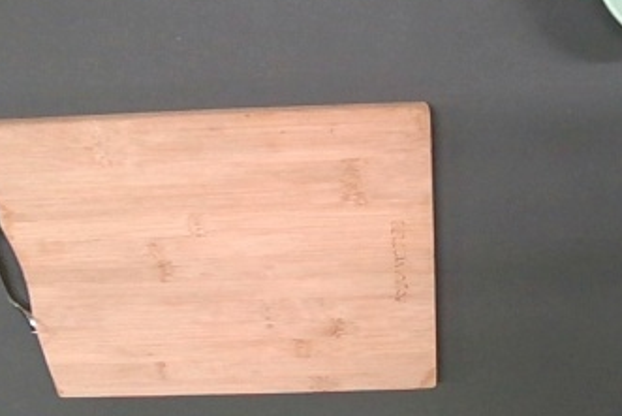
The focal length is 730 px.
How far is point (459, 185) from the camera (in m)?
0.545
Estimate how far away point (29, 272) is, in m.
0.575
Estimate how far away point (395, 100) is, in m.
0.516
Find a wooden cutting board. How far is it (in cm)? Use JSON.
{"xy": [237, 251], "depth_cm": 56.2}
